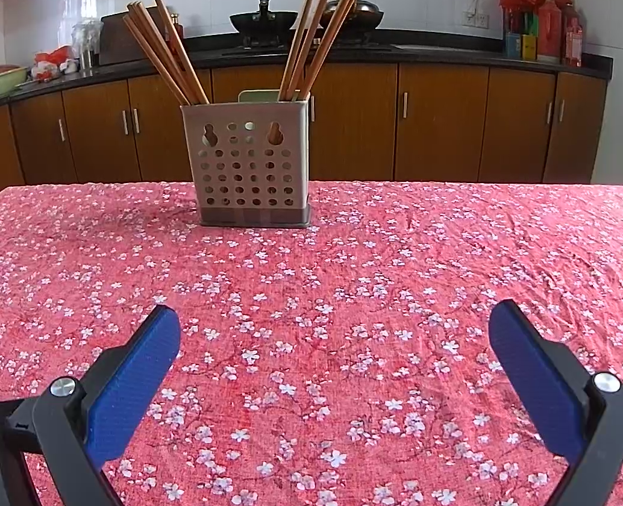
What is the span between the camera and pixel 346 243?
1.313 feet

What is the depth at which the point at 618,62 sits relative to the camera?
121.6 centimetres

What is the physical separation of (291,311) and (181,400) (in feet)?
0.389

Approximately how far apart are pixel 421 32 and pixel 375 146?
85.6 cm

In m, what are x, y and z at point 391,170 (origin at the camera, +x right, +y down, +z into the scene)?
(0.356, -0.367, 1.607)

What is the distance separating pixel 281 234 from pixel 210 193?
0.310ft

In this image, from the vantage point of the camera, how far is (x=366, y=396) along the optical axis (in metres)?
0.234

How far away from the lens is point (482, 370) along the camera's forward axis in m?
0.241

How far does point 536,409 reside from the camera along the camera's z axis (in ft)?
0.253

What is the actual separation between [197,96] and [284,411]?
0.302 meters

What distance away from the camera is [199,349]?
0.272 meters

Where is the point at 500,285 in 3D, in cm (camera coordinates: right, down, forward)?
(17.7, 3.5, 32.1)

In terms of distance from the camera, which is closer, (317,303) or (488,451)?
(488,451)

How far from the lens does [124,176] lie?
158.1 cm

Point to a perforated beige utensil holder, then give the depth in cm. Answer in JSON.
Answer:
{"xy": [249, 167], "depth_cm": 39.1}

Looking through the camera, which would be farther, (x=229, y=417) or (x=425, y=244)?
(x=425, y=244)

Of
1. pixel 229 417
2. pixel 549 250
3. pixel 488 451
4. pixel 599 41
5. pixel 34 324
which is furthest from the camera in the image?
pixel 599 41

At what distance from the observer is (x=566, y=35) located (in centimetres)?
134.2
